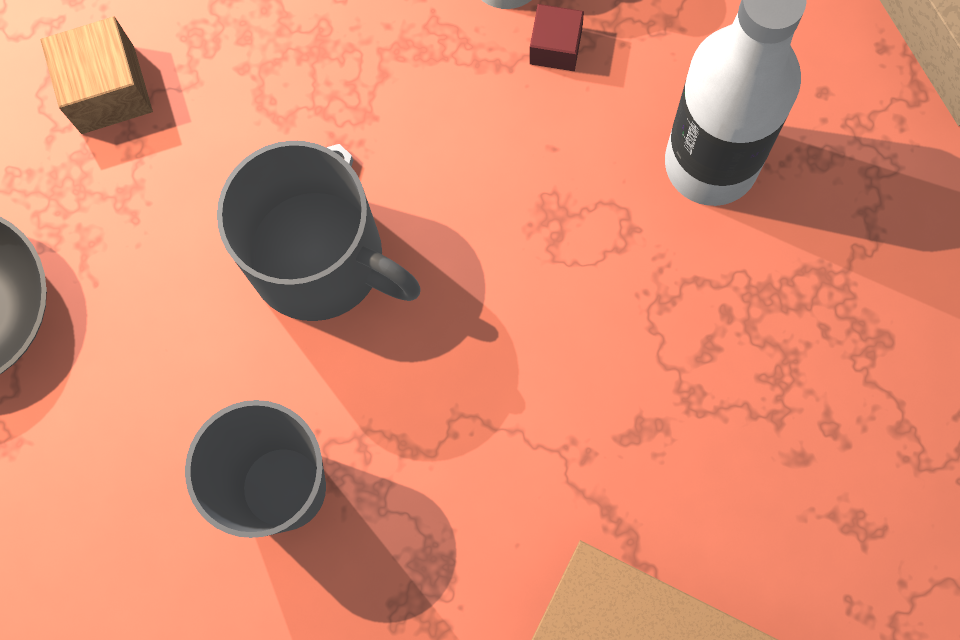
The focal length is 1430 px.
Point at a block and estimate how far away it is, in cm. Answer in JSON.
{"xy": [556, 37], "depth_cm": 89.9}
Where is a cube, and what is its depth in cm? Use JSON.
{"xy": [96, 75], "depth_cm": 88.2}
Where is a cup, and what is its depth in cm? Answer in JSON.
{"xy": [255, 470], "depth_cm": 86.9}
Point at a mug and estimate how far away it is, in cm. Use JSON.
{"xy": [306, 232], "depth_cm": 90.2}
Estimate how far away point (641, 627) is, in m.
0.806
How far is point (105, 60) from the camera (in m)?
0.884
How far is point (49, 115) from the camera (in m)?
0.929
